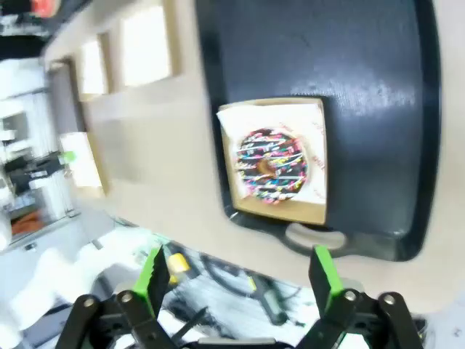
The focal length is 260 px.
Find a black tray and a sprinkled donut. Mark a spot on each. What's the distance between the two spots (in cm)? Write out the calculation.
Black tray: at (362, 54), depth ≈ 23.6 cm
Sprinkled donut: at (272, 166), depth ≈ 30.6 cm
Gap in the image plane ≈ 14.9 cm
Depth gap = 30.6 − 23.6 = 7.0 cm
Total distance = √(gap in the image plane² + depth gap²) = √(14.9² + 7.0²) = 16.5 cm
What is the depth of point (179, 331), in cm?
67.9
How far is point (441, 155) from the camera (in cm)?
22.3
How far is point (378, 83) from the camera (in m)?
0.238
